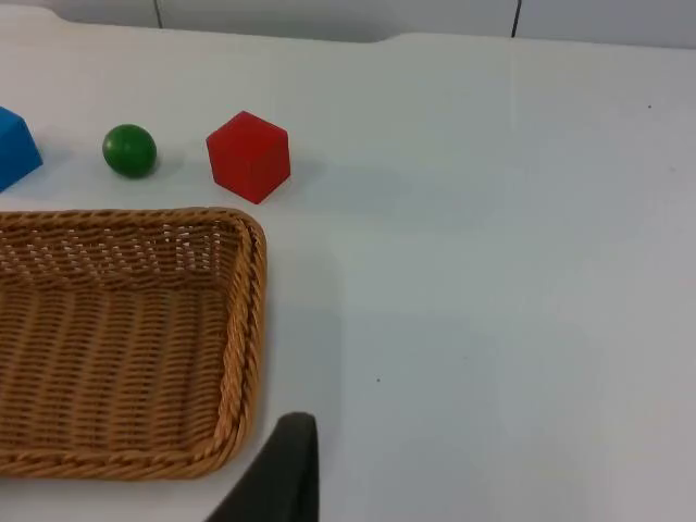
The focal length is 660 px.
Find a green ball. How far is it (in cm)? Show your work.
Location: (128, 150)
Edges: (129, 124), (129, 177)
Span in pixels = 177 - 124 = 53 px
True span ≈ 4.4 cm
Depth = focal length × true span / span in pixels = 660 × 4.4 / 53 = 54.8 cm
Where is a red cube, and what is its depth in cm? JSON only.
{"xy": [248, 156], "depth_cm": 52.2}
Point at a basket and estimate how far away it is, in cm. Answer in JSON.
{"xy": [245, 327], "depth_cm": 40.2}
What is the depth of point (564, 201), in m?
0.554
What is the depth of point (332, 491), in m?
0.391
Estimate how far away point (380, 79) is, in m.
0.673
